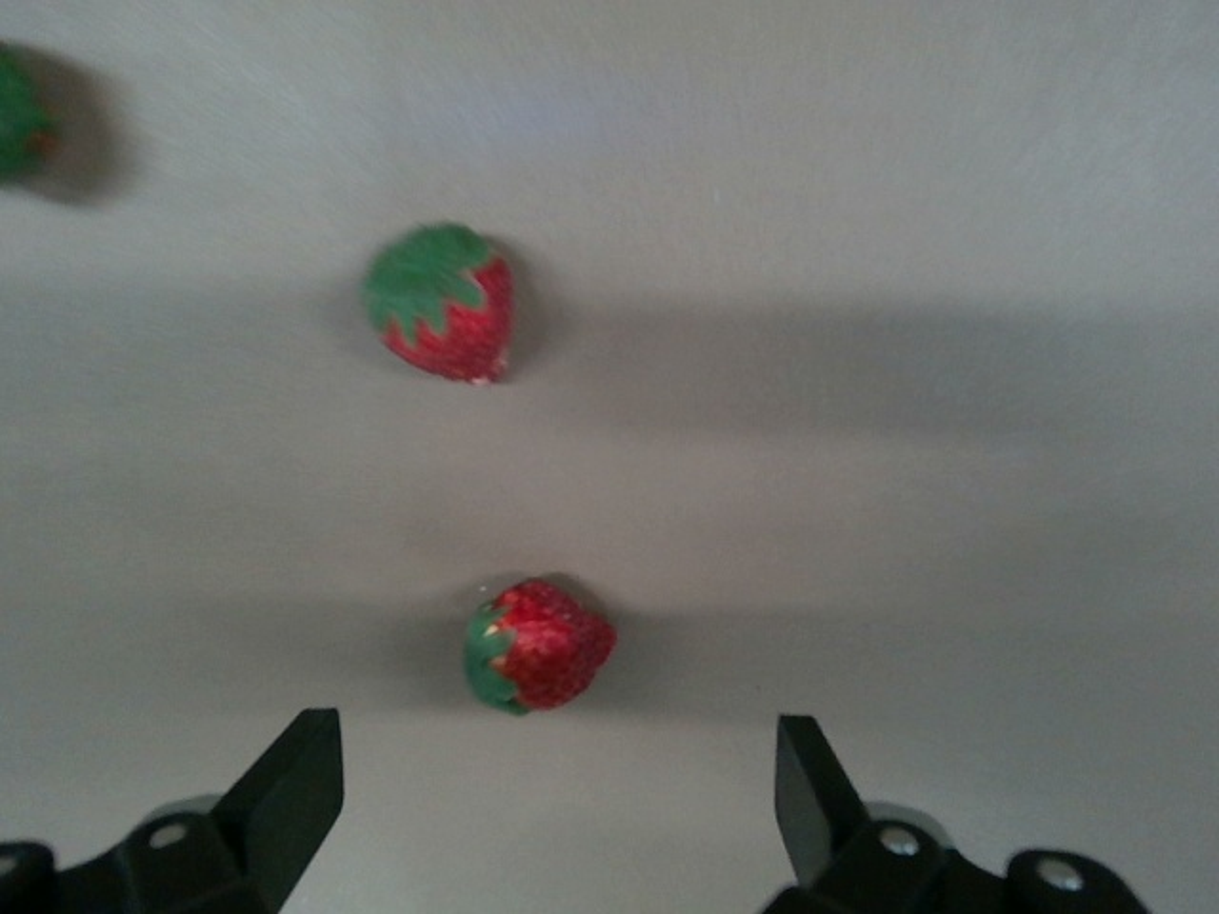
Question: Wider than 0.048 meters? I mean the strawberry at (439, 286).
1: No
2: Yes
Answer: 1

